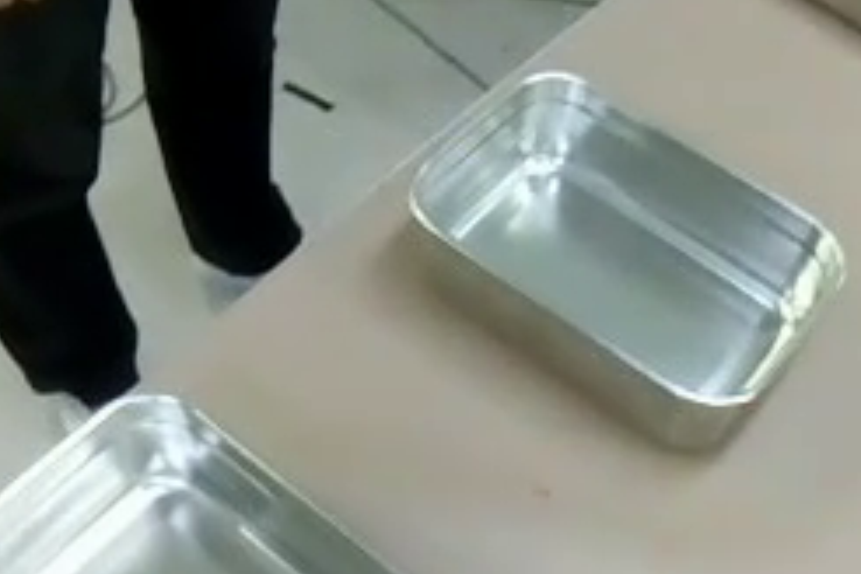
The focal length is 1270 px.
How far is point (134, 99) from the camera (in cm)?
183.3
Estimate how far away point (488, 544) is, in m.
0.532
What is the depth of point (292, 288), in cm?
58.9
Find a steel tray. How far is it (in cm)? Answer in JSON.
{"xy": [645, 271], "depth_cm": 61.1}
